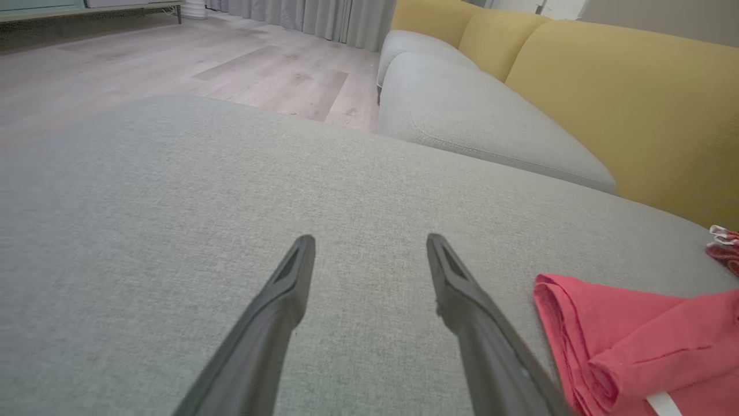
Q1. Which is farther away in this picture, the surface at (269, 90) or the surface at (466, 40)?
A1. The farther one is the surface at (466, 40).

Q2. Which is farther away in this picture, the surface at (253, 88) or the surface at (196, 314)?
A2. The farther one is the surface at (253, 88).

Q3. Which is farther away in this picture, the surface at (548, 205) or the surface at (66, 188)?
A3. The farther one is the surface at (548, 205).

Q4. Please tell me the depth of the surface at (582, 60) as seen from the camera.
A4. Depth: 95.5 centimeters.

